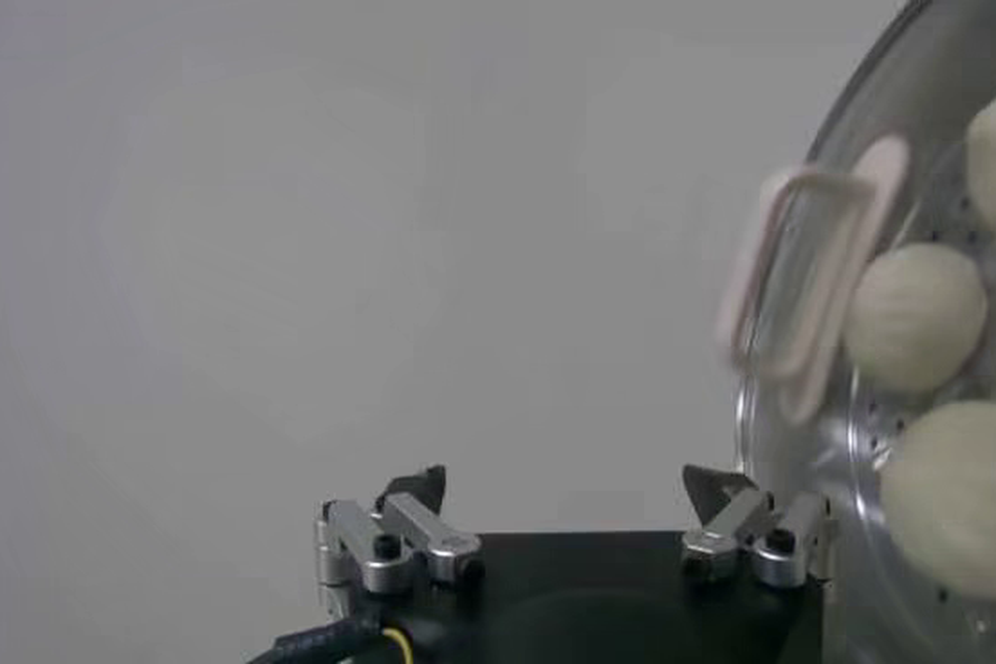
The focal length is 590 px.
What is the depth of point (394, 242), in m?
0.552
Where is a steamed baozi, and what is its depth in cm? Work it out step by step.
Position in the image: (915, 318)
Opposite edges: (898, 390), (934, 245)
Span in the image = sqrt((934 - 898)^2 + (390 - 245)^2) = 149 px
Physical span: about 7.6 cm
Distance from the camera = focal length * physical span / span in the image = 590 * 7.6 / 149 = 30.1 cm
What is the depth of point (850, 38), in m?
0.521
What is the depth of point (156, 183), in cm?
55.2
